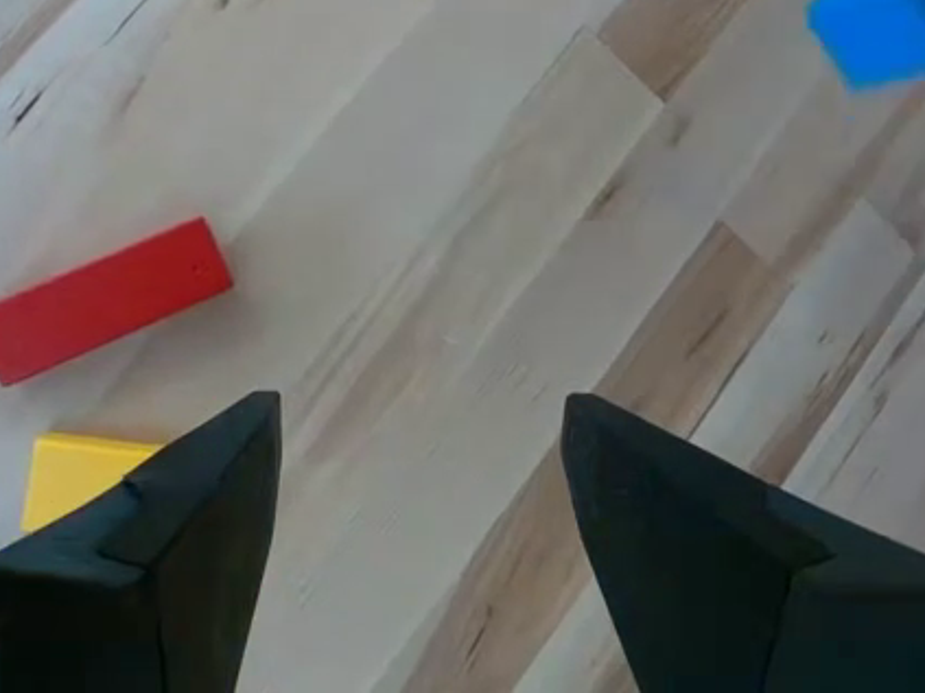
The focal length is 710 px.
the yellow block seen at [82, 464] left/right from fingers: left 9.8 cm
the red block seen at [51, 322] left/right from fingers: left 10.7 cm
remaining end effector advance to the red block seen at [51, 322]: 10.2 cm
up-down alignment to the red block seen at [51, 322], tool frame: down 2.2 cm
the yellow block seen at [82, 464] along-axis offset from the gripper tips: 8.9 cm
